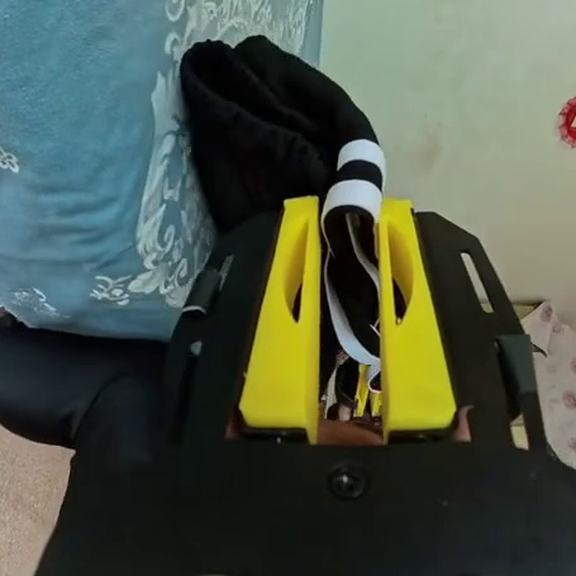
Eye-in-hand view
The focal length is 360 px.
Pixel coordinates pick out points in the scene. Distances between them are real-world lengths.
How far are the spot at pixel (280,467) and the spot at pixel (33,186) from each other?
18.8 cm
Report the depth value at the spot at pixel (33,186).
16.2 cm
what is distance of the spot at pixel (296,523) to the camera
5.0 cm
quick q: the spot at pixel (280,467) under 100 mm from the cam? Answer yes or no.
yes
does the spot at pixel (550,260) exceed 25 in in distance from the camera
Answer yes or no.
yes
